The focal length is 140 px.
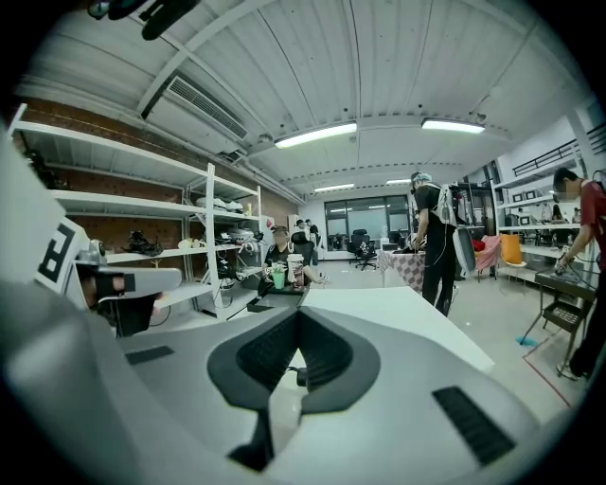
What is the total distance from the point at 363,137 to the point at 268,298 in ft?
10.057

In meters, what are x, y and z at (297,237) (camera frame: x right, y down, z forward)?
(-0.069, -0.023, 2.278)

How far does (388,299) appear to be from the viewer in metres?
0.559

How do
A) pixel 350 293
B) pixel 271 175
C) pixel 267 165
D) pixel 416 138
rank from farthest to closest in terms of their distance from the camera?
pixel 271 175 > pixel 267 165 > pixel 416 138 > pixel 350 293

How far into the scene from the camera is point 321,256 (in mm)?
5212

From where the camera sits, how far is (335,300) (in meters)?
0.628

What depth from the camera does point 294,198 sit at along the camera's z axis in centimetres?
487.1

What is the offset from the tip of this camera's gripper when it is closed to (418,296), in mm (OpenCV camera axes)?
(542, 214, 413)

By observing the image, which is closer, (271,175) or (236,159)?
(236,159)

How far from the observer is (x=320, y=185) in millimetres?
4579

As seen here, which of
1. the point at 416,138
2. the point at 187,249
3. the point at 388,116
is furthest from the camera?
the point at 416,138

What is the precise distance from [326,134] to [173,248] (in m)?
2.589

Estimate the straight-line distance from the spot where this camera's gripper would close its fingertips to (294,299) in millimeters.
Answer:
606

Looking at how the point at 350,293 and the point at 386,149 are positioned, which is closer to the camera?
the point at 350,293

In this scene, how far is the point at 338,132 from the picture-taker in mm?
1693

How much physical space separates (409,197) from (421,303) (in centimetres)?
535.2

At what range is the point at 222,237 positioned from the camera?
1.657 m

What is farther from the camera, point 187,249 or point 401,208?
point 401,208

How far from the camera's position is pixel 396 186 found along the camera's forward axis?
439.4cm

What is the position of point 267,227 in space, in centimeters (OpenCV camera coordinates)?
(-64.6, -20.4, 262.0)

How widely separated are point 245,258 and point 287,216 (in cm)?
287.7

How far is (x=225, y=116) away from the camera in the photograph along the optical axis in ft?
4.502

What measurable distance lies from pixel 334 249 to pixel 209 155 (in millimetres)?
4528

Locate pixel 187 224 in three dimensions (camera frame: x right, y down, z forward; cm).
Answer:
(-157.9, -20.3, 166.5)

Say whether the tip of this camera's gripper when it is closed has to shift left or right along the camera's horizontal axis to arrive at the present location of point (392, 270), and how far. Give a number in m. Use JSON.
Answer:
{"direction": "right", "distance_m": 1.138}

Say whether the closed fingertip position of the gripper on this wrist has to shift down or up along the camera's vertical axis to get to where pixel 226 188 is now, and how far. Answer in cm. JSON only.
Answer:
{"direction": "up", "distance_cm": 77.9}

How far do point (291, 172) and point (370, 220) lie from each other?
3.090m
